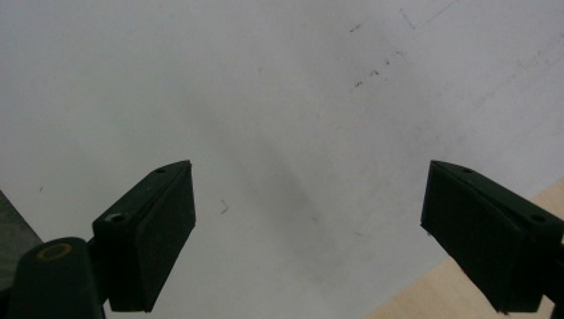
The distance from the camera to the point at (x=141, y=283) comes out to 7 centimetres.
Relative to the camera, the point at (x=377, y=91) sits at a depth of 17 centimetres.
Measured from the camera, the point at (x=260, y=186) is 17 centimetres away.
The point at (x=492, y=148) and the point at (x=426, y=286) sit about 10 centimetres from each other.
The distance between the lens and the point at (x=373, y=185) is 17 centimetres.
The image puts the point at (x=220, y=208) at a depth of 17 centimetres.
